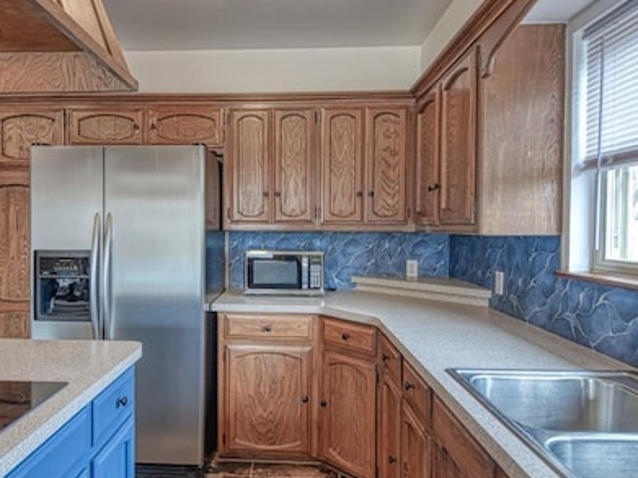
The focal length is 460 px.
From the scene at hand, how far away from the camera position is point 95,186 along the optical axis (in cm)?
223

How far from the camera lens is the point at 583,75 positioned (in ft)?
6.12

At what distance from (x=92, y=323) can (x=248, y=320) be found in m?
0.82

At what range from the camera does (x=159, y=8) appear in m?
2.39

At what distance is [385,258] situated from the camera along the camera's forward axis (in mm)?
3209

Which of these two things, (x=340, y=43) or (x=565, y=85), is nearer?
(x=565, y=85)

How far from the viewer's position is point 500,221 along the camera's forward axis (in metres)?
1.96

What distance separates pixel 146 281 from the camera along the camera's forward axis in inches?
90.2

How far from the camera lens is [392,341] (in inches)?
78.9

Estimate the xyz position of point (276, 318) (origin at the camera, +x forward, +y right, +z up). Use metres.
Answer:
(2.54, -0.25, -0.44)

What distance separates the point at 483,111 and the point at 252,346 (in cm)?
163

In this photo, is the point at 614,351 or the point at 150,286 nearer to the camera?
the point at 614,351

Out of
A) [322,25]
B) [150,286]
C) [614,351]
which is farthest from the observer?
[322,25]

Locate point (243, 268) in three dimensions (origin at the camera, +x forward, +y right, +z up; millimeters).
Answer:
(3059, -520, -195)

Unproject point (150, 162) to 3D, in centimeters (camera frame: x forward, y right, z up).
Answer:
(225, -87, 39)

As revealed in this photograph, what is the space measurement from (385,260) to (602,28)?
1794 millimetres

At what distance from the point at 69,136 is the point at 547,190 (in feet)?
8.35

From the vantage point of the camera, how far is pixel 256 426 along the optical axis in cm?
256

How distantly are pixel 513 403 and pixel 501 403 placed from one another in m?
0.04

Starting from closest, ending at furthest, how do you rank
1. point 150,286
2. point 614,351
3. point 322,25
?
1. point 614,351
2. point 150,286
3. point 322,25

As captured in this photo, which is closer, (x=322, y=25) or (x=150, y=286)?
(x=150, y=286)

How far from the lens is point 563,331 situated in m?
1.92

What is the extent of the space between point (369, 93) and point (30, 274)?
7.23 feet
